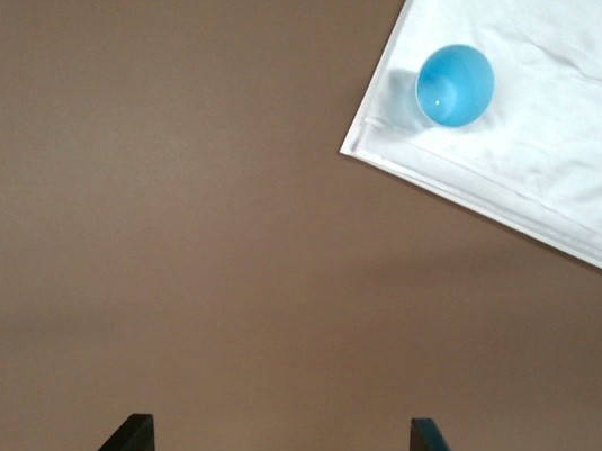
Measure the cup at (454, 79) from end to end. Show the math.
Physical size ~ 8.2 cm
Opposite edges: (454, 45), (454, 126)
Size in pixels = 126 - 45 = 81 px
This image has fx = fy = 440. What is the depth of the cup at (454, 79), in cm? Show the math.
Depth = focal length * physical size / size in pixels = 440 * 8.2 / 81 = 44.5 cm
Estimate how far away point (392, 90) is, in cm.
49.1
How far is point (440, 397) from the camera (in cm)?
58.5
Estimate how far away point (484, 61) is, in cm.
41.6
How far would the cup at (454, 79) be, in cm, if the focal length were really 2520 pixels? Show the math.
Depth = focal length * physical size / size in pixels = 2520 * 8.2 / 81 = 255.1 cm
